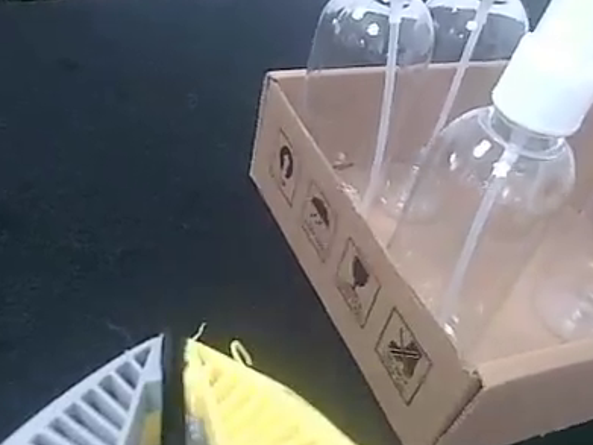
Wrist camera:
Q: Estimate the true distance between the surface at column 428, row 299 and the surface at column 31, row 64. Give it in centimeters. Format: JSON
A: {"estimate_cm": 23.0}
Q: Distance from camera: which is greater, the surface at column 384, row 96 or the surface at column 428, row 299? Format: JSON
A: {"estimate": "surface at column 384, row 96"}
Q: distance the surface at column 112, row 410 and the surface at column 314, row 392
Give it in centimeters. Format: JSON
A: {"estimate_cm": 13.9}
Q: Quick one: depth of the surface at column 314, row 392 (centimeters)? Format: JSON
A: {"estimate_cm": 23.5}
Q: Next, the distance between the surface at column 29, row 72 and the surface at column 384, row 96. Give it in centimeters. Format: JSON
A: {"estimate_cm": 17.6}
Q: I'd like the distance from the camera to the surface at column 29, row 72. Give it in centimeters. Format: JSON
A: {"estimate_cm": 33.4}
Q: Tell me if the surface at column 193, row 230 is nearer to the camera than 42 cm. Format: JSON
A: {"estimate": true}
